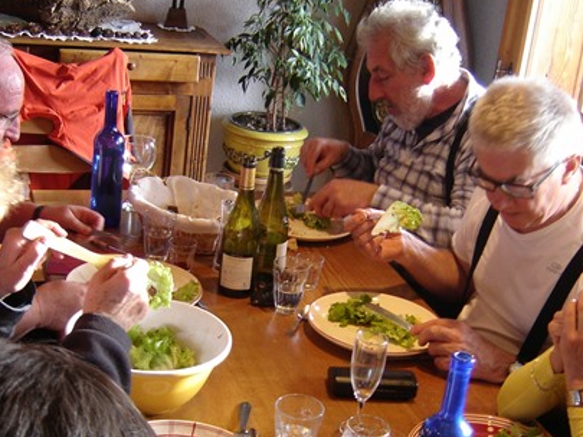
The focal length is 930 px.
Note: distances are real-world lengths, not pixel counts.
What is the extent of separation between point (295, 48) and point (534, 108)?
87.0 inches

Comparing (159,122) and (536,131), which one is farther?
(159,122)

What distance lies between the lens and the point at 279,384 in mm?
1785

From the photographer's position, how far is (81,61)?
3.78m

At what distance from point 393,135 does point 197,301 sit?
124 cm

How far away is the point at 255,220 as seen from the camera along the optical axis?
2.20 meters

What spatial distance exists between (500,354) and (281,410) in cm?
61

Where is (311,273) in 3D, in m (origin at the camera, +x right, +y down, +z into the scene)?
(0.05, 0.13, 2.19)

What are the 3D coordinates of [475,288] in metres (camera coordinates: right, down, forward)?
(0.47, 0.18, 2.37)

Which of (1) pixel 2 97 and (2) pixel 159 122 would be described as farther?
(2) pixel 159 122

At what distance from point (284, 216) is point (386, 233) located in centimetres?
26

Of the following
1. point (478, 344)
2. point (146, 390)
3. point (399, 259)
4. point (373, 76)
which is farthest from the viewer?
point (373, 76)

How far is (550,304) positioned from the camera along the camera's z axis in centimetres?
214

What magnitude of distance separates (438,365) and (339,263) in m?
0.56

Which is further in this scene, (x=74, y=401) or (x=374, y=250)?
(x=374, y=250)

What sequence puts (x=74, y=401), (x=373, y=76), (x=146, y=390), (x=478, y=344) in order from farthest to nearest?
(x=373, y=76)
(x=478, y=344)
(x=146, y=390)
(x=74, y=401)

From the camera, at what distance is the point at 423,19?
2.84 metres

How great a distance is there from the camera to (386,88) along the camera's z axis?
2921 millimetres

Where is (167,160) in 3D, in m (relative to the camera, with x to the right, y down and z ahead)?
(-0.55, -0.26, 4.18)

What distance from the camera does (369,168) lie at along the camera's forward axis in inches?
125

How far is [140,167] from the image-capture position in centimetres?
257

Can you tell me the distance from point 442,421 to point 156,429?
1.69 feet

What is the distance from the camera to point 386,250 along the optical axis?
2.32 metres
